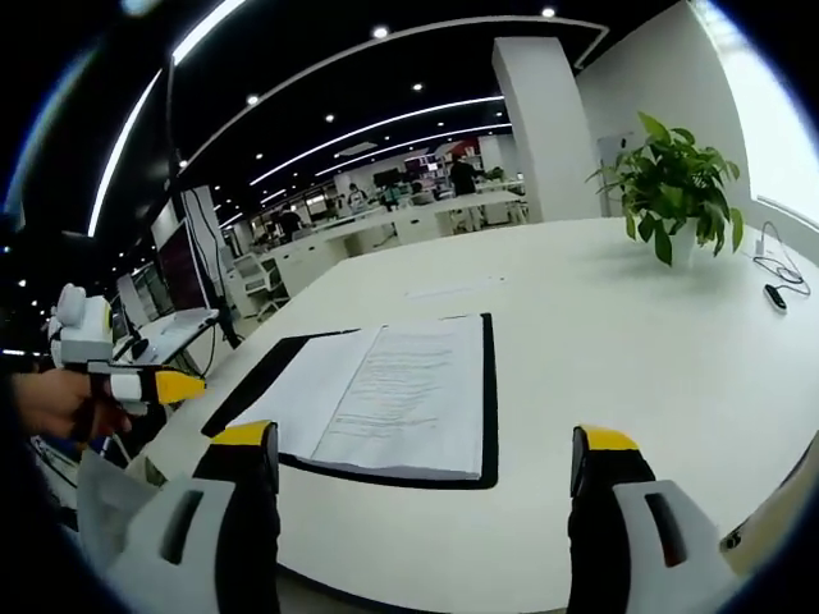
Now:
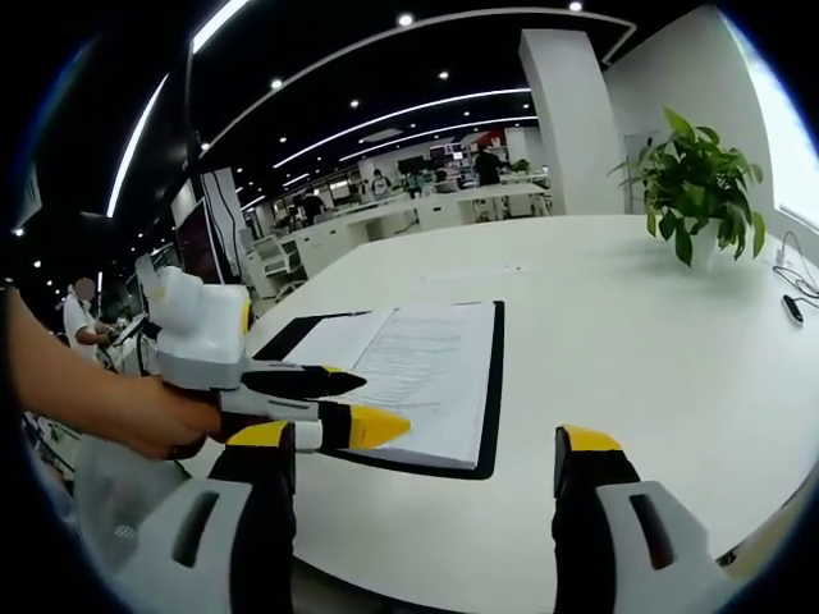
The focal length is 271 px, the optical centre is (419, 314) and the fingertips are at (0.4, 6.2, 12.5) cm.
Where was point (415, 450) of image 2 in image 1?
[417, 466]
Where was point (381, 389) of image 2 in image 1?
[379, 408]
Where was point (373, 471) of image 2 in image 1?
[377, 488]
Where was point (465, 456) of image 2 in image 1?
[468, 467]
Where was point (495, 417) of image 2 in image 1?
[494, 428]
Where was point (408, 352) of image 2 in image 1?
[401, 369]
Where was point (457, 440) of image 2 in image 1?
[459, 453]
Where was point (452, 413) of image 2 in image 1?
[451, 428]
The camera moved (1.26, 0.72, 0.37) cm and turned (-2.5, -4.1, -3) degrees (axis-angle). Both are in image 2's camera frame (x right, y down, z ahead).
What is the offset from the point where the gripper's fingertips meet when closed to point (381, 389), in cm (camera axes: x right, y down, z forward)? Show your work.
Same point in image 1: (379, 408)
Lens distortion: too large to triangulate
Estimated depth ≈ 31.6 cm
Right of the camera ≈ -4.5 cm
Down from the camera ≈ 9.1 cm
From the fingertips = (right, down, depth) - fingertips = (-4.5, 9.1, 31.6) - (0.4, 6.2, 12.5) = (-4.9, 2.9, 19.1) cm
Would the fingertips close on that exact spot? no
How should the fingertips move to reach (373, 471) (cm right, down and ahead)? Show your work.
Same point in image 1: (377, 488)
Lens distortion: too large to triangulate
Estimated depth ≈ 22.6 cm
Right of the camera ≈ -4.5 cm
Down from the camera ≈ 15.1 cm
From the fingertips = (right, down, depth) - fingertips = (-4.5, 15.1, 22.6) - (0.4, 6.2, 12.5) = (-4.9, 8.9, 10.1) cm
Would the fingertips close on that exact spot? no
